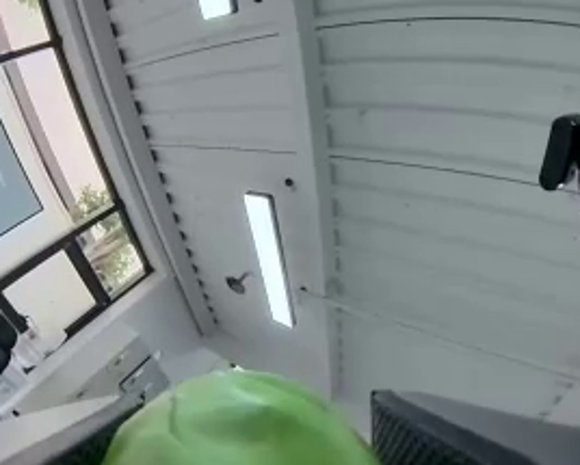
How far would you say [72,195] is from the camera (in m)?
2.73

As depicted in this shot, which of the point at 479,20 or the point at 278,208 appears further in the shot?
the point at 278,208

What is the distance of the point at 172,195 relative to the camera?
10.306 ft

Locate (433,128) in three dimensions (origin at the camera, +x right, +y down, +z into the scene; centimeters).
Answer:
(71.9, -51.3, 155.2)

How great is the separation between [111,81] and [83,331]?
2.43m

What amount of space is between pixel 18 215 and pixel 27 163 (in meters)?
0.80

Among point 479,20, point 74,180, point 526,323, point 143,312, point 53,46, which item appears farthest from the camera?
point 143,312

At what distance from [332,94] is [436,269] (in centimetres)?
122.1

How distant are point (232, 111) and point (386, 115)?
3.436 feet

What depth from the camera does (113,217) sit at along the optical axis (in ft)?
10.28

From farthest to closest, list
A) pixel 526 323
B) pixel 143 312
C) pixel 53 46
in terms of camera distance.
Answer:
pixel 143 312
pixel 53 46
pixel 526 323

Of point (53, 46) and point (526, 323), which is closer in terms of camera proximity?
point (526, 323)

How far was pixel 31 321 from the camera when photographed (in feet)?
8.14

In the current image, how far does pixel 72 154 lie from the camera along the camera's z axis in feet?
8.72

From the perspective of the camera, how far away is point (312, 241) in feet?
7.04

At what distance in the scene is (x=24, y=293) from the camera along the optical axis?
240.6cm

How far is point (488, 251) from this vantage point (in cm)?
173.4

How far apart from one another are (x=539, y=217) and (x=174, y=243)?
10.467ft

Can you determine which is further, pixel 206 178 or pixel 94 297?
pixel 94 297

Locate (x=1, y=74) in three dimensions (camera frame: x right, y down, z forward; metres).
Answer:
(-2.299, -1.325, 1.915)

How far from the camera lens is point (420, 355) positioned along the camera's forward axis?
2462 millimetres

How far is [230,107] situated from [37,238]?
213.6cm

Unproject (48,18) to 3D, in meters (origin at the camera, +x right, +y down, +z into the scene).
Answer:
(-2.025, -1.898, 2.091)
